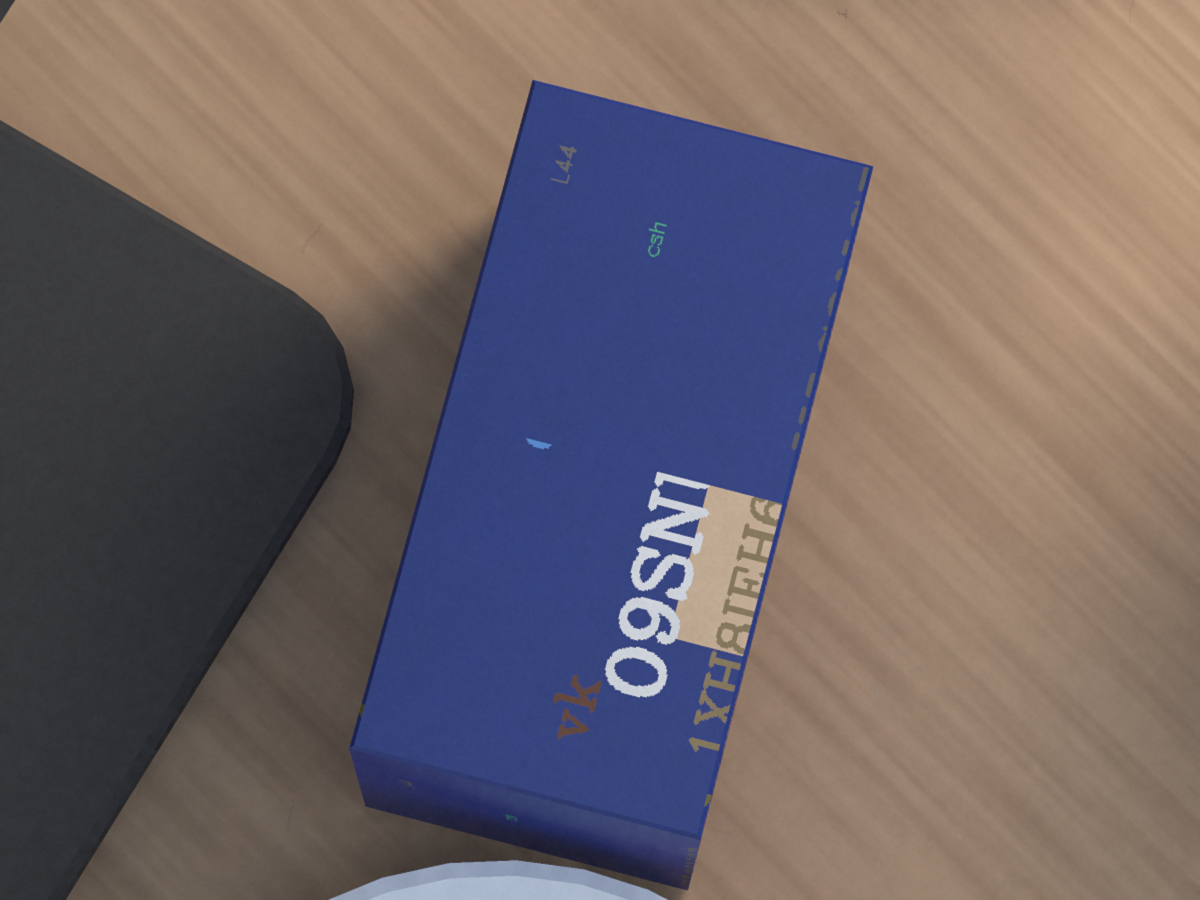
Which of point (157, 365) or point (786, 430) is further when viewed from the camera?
point (157, 365)

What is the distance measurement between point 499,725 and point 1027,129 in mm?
194

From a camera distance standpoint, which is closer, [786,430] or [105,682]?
[786,430]

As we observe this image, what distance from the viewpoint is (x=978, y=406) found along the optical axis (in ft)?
3.269

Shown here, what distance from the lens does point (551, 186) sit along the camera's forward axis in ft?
3.020

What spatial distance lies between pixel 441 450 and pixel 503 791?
0.065 meters

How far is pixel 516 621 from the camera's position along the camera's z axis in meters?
0.903

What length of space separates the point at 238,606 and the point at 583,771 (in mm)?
110

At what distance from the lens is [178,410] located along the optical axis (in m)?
0.984

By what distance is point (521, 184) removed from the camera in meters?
0.921

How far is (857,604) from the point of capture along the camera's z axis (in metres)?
0.987

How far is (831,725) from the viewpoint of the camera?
0.982 metres

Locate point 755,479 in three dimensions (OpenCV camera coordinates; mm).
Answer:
(29, 6, 909)

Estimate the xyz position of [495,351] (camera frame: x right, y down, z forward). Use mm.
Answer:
(-20, -19, 914)

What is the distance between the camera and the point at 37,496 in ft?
3.216

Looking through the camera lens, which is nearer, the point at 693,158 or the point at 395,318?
the point at 693,158

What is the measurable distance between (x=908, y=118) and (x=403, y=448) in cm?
12.7

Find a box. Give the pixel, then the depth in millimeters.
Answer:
[607, 484], 909 millimeters
